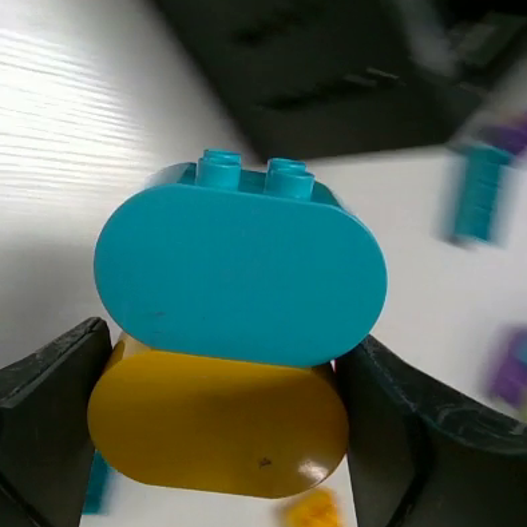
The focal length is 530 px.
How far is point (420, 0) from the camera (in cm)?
15.8
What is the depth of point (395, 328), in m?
0.36
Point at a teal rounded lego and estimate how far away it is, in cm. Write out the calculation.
Location: (234, 262)
Edge pixels: (100, 237), (386, 277)
Size in the image = √((386 - 100)² + (277 - 237)²) = 289 px
Actual size ≈ 6.1 cm
Distance from the camera = focal length · actual size / size in the image = 530 · 6.1 / 289 = 11.2 cm
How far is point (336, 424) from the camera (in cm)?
12.3
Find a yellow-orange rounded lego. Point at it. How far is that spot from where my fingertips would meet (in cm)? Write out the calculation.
Where the fingertips would meet: at (222, 333), depth ≈ 14.9 cm
Yellow-orange rounded lego: at (175, 419), depth ≈ 12.3 cm
Forward = object depth - fingertip depth = 12.3 - 14.9 = -2.6 cm
Right of the fingertips ≈ -1.0 cm
Down from the fingertips ≈ 1.7 cm
Distance = √(forward² + right² + down²) = √((-2.6)² + (-1.0)² + 1.7²) = 3.3 cm
